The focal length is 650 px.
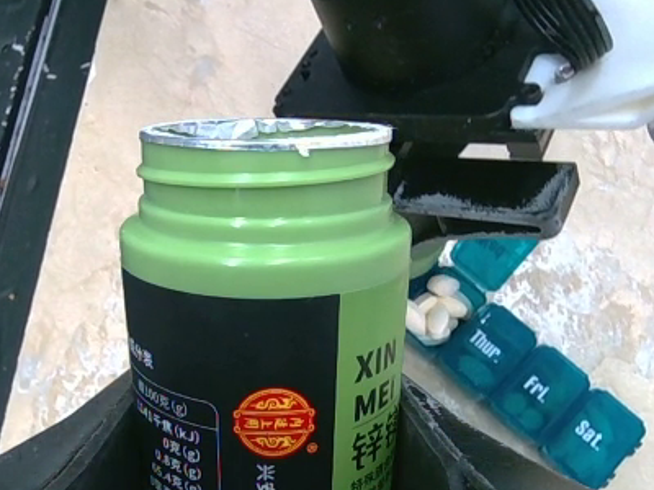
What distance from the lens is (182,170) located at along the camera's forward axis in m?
0.09

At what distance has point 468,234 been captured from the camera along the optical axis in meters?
0.20

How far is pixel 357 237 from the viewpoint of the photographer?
94 millimetres

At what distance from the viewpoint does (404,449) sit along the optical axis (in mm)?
113

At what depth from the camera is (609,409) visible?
0.28 meters

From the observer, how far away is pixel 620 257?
0.34m

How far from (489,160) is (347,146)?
0.11 meters

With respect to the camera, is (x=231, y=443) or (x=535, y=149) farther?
(x=535, y=149)

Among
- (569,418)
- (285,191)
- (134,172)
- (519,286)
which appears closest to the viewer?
(285,191)

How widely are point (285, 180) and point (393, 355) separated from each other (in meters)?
0.04

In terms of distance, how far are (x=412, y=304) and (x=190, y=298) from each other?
219 millimetres

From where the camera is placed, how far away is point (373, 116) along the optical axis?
19.2 centimetres

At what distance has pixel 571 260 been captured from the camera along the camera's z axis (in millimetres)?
334

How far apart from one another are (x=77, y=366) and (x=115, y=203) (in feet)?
0.30

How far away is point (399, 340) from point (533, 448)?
0.690 feet

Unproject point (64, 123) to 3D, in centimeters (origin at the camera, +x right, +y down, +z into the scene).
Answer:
(-15.4, -7.1, 37.3)

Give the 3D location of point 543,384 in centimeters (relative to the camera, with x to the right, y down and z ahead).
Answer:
(9.5, 6.2, 28.5)

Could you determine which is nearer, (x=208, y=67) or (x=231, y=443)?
(x=231, y=443)

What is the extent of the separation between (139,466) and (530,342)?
8.65 inches

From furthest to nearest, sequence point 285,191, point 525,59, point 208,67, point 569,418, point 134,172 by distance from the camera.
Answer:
point 208,67, point 134,172, point 569,418, point 525,59, point 285,191

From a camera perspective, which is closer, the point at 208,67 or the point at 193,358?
the point at 193,358

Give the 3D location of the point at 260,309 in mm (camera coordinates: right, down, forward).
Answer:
(-9, 9, 90)

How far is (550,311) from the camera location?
0.32m
